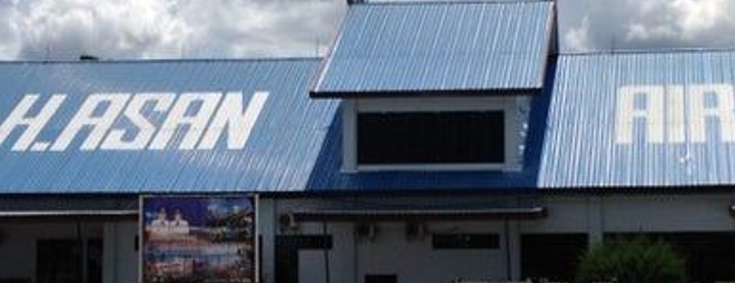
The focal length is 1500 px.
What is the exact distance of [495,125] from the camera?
38.8 m

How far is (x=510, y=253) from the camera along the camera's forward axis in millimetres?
37762

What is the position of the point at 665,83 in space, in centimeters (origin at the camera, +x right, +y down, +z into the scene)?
(833, -163, 4154)

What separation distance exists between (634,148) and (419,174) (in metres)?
5.62

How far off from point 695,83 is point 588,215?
6.30m

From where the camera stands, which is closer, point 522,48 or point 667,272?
point 667,272

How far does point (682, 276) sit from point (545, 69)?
874cm

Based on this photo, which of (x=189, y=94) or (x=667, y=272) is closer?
(x=667, y=272)

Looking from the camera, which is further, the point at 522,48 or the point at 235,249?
the point at 522,48

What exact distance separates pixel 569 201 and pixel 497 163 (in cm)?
230

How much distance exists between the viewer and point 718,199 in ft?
120

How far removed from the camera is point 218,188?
3924cm

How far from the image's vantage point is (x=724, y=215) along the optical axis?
36575 mm

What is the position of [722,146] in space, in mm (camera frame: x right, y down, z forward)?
(9042, 123, 37712)

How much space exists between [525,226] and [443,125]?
11.5 feet

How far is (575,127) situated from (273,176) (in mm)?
8138

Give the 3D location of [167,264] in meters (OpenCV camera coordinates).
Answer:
(-4.49, 2.77, 34.03)

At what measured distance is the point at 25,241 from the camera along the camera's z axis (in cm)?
4263

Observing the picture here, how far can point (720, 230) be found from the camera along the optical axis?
3667 cm

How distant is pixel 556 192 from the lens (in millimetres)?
37122

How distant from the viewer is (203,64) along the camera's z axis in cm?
4594
